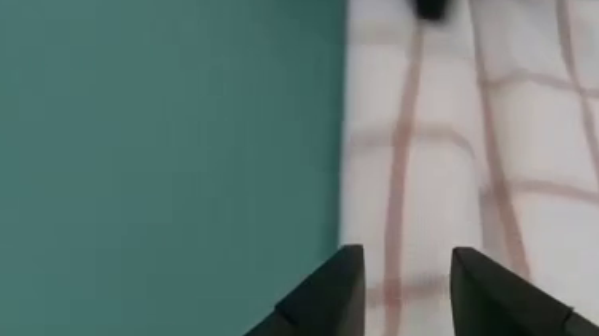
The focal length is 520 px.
Input: The spot at (344, 282) vs the spot at (179, 23): is the first one farther from the camera? (yes/no)
Output: No
Input: The spot at (271, 152) vs the spot at (3, 322): is the first one farther from the camera? (yes/no)
Output: Yes
Input: what depth is the spot at (113, 121) at
[cm]
Output: 27.1
Input: i need the depth for the spot at (42, 35)
[cm]
Output: 29.8
